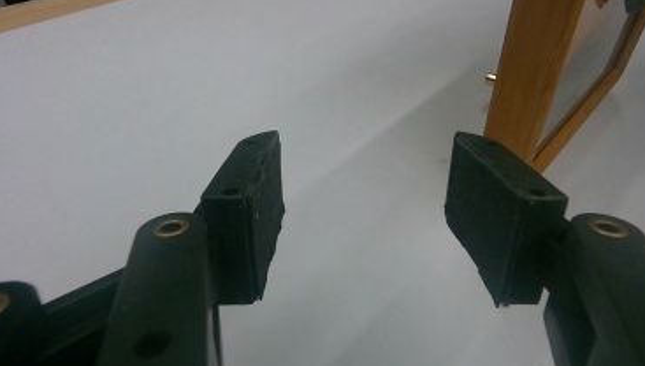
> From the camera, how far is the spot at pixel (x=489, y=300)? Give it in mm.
161 millimeters
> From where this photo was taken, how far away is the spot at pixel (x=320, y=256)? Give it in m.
0.17 meters
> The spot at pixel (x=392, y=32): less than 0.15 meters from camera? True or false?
False
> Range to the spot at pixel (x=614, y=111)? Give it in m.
0.26 meters
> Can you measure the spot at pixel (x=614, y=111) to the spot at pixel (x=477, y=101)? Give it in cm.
10 centimeters
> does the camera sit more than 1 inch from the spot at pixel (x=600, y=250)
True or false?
True
